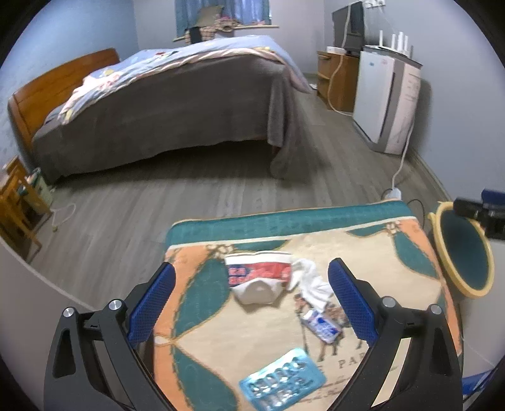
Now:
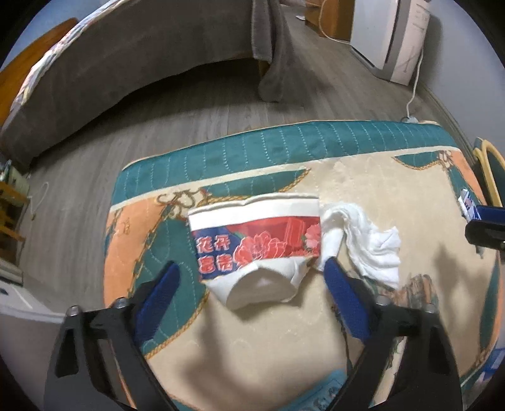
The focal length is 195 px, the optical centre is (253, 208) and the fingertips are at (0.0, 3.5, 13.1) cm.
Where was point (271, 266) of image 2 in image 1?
[264, 280]
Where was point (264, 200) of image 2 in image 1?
[264, 253]
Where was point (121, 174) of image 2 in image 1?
[175, 227]
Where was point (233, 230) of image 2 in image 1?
[247, 266]
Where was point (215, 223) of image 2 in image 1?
[239, 262]
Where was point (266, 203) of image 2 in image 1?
[265, 255]
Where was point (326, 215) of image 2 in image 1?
[294, 263]
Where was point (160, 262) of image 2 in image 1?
[204, 280]
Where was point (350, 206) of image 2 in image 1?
[306, 261]
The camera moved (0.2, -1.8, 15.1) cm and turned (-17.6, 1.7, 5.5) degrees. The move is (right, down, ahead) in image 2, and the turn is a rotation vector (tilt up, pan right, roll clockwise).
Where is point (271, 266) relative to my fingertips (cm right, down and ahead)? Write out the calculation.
In image 1: (264, 280)
Lens distortion: too large to triangulate
Depth: about 10.3 cm
Right of the camera = (x - centre x) * depth / focal length = (271 - 253) * 10.3 / 195 = 1.0 cm
Down from the camera = (y - centre y) * depth / focal length = (266 - 208) * 10.3 / 195 = 3.1 cm
From the fingertips = (right, down, depth) - fingertips = (1.0, 3.1, 10.3) - (0.0, 3.5, 13.1) = (1.0, -0.4, -2.8) cm
Between the fingers? maybe
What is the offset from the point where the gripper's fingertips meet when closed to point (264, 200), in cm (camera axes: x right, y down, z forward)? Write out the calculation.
In image 1: (264, 253)
Lens distortion: small
Corrected for the turn = (264, 253) rotated by (17.6, -1.7, -5.5) degrees = (259, 191)
Shift in y = 191 - 200 = -9 px, too small to triangulate
Depth: about 13.8 cm
Right of the camera = (x - centre x) * depth / focal length = (264 - 253) * 13.8 / 195 = 0.8 cm
Down from the camera = (y - centre y) * depth / focal length = (200 - 208) * 13.8 / 195 = -0.6 cm
From the fingertips = (right, down, depth) - fingertips = (0.8, -0.6, 13.8) - (0.0, 3.5, 13.1) = (0.8, -4.1, 0.7) cm
Between the fingers? no
